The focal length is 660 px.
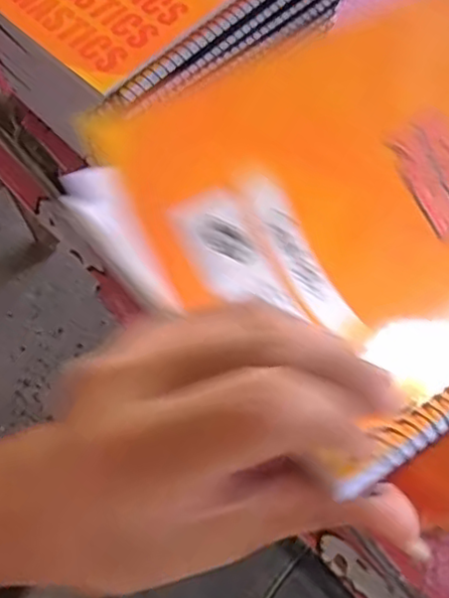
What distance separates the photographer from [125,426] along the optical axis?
0.163 m

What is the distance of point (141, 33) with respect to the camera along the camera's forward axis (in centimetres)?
35.6

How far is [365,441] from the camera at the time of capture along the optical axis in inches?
6.60

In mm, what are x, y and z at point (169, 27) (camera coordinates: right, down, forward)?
(-31, -153, 358)

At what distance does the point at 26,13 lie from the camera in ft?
1.177

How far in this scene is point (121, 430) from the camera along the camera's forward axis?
0.536 ft

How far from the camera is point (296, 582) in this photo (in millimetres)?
561

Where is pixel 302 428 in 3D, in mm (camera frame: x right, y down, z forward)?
(18, 30, 161)

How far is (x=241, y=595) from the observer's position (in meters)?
0.530

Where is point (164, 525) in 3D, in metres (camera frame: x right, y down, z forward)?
(-0.016, 0.060, 0.182)

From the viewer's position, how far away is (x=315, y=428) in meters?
0.161

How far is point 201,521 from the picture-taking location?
0.598 ft
